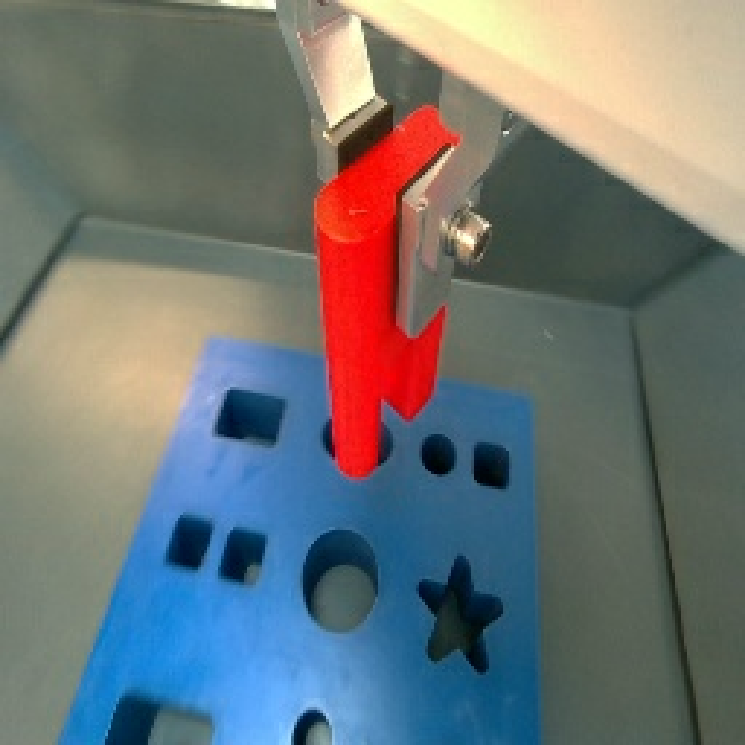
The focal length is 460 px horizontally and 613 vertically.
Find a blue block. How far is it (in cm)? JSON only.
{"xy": [210, 627], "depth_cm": 24.0}
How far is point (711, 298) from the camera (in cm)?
33.5
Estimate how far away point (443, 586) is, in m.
0.251
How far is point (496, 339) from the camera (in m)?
0.388
